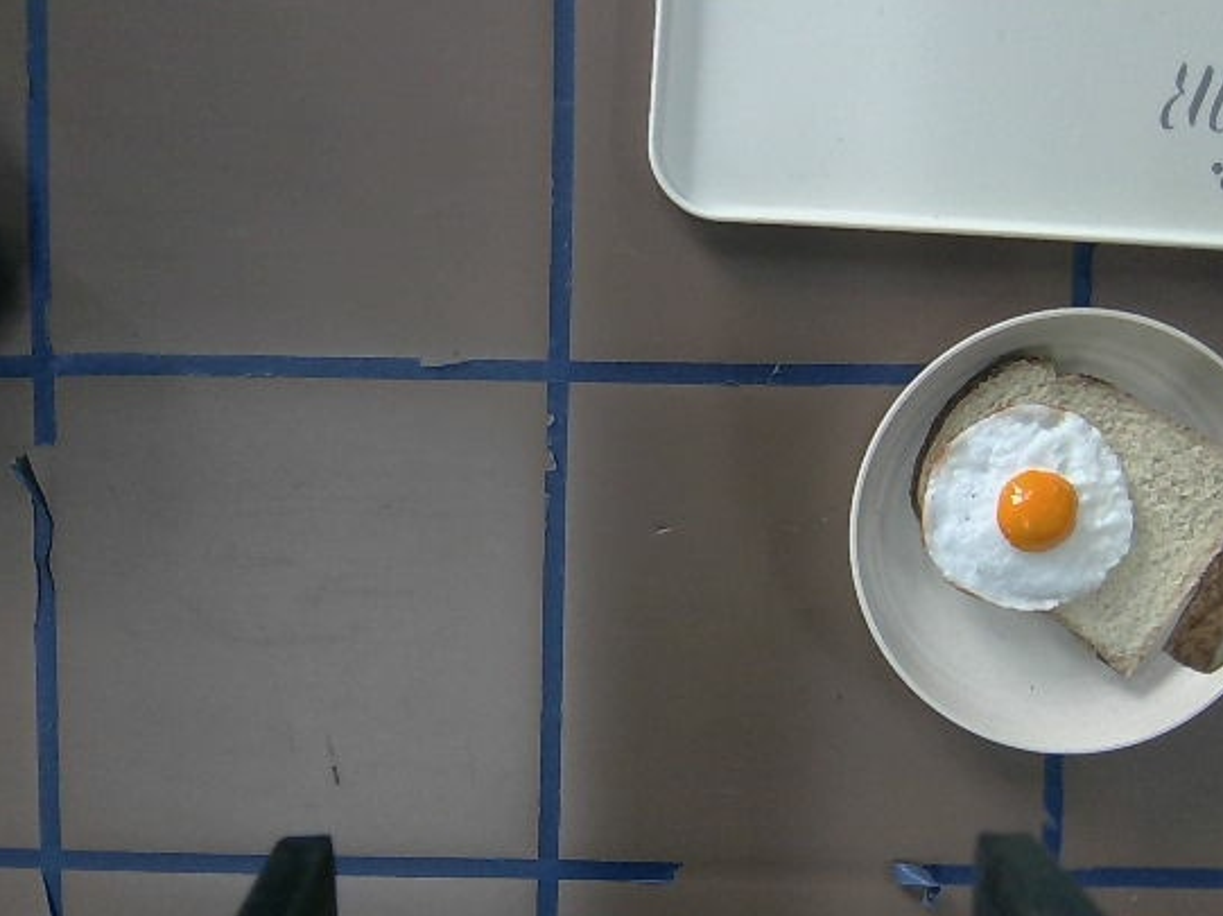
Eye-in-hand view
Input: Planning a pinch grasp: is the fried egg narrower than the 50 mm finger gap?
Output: No
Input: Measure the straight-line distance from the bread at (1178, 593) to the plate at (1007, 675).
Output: 81 mm
